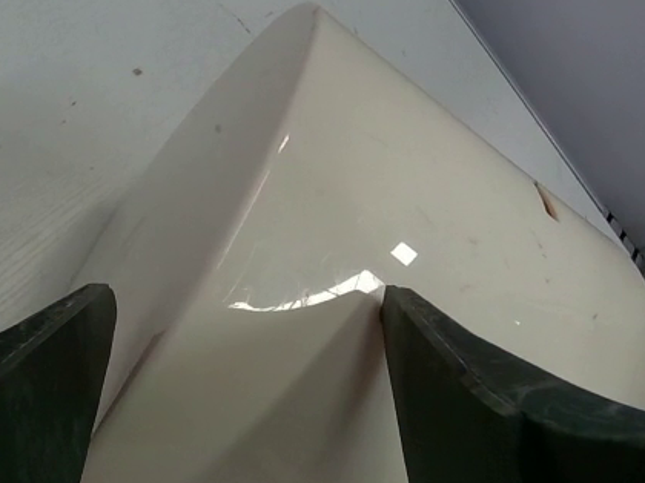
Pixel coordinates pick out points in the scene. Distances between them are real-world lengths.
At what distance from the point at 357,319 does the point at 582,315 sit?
0.09 metres

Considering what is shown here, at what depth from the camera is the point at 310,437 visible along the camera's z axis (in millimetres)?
139

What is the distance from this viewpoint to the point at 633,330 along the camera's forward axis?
8.33 inches

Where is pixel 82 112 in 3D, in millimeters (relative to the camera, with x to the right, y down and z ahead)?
(-157, -84, 379)

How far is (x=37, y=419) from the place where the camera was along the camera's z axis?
10.1 centimetres

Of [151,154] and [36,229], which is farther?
[151,154]

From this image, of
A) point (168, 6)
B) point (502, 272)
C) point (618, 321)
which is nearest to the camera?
point (502, 272)

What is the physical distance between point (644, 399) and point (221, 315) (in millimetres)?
149

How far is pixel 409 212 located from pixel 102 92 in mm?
302

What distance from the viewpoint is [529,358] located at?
0.17 m

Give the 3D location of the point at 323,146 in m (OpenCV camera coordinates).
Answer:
(0.000, -0.024, 0.151)

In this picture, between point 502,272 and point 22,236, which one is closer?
point 502,272

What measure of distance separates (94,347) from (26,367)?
0.04m

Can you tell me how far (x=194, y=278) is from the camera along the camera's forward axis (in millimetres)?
130

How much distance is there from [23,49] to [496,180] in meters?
0.32

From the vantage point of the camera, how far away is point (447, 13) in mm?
667

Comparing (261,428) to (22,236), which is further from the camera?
(22,236)

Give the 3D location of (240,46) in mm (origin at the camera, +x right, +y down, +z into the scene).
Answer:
(-66, -156, 475)

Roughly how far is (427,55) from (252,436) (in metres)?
0.56

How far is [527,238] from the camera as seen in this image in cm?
19.1

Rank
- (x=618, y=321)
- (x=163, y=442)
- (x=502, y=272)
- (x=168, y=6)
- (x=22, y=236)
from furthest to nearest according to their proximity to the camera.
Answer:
(x=168, y=6) > (x=22, y=236) > (x=618, y=321) > (x=502, y=272) > (x=163, y=442)

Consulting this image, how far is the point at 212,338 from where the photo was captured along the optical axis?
12.8cm

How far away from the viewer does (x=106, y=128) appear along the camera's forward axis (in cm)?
38.6
